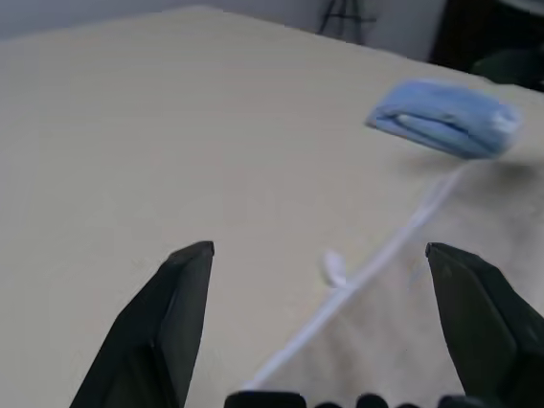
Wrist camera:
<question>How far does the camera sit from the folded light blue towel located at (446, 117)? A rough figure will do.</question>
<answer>About 499 millimetres from the camera.</answer>
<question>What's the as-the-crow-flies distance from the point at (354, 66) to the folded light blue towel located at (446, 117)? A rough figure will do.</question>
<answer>Best guess: 266 millimetres.</answer>
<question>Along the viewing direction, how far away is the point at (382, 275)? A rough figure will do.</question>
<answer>Maybe 303 millimetres.</answer>
